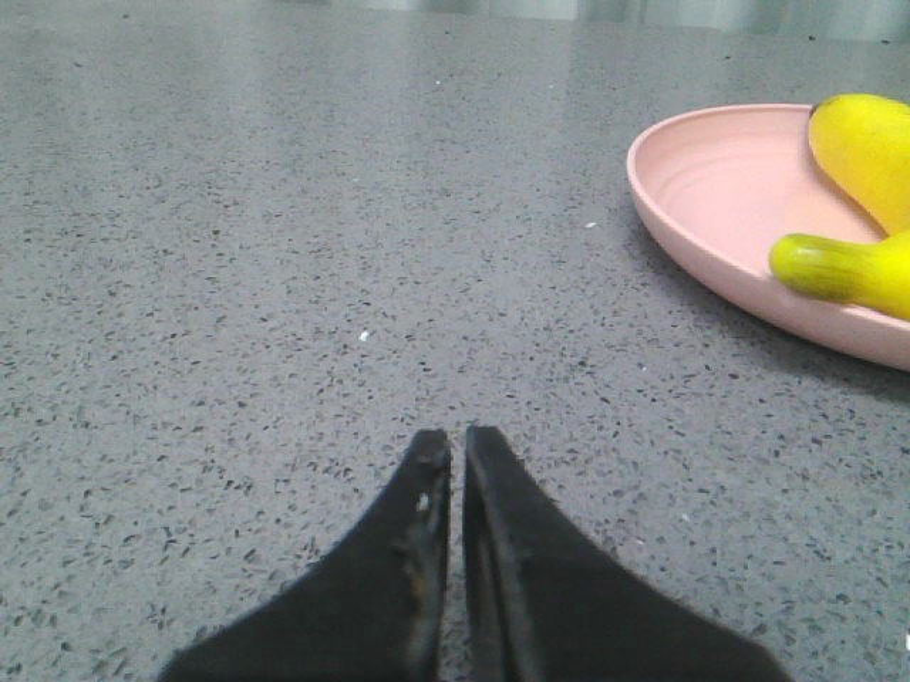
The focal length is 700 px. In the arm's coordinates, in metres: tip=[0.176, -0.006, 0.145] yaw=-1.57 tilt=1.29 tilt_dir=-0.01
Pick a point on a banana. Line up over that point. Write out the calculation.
Banana: at (853, 272)
Where the gripper would land: (430, 642)
Error right in the image ≈ 0.107 m
Error up in the image ≈ 0.086 m
Image right, in the arm's axes = (cos(yaw), sin(yaw)) = (cos(-1.57), sin(-1.57)) = (0.001, -1.000)
Image up, in the arm's axes = (-sin(yaw), cos(yaw)) = (1.000, 0.001)
Move = error right × image right + error up × image up = 0.107 × (0.001, -1.000) + 0.086 × (1.000, 0.001) = (0.086, -0.107) m
New position = tip + move = (0.176, -0.006) + (0.086, -0.107) = (0.262, -0.113) m
Distance to move = √(0.086² + (-0.107)²) = 0.137 m
Lined up already (within 0.02 m)? 0.137 ≥ 0.02, so no
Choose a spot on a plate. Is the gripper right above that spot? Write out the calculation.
Plate: at (711, 186)
Where the gripper would land: (430, 642)
Error right in the image ≈ 0.116 m
Error up in the image ≈ 0.209 m
Image right, in the arm's axes = (cos(yaw), sin(yaw)) = (cos(-1.57), sin(-1.57)) = (0.001, -1.000)
Image up, in the arm's axes = (-sin(yaw), cos(yaw)) = (1.000, 0.001)
Move = error right × image right + error up × image up = 0.116 × (0.001, -1.000) + 0.209 × (1.000, 0.001) = (0.209, -0.116) m
New position = tip + move = (0.176, -0.006) + (0.209, -0.116) = (0.385, -0.122) m
Distance to move = √(0.209² + (-0.116)²) = 0.239 m
Lined up (within 0.02 m)? 0.239 ≥ 0.02, so no
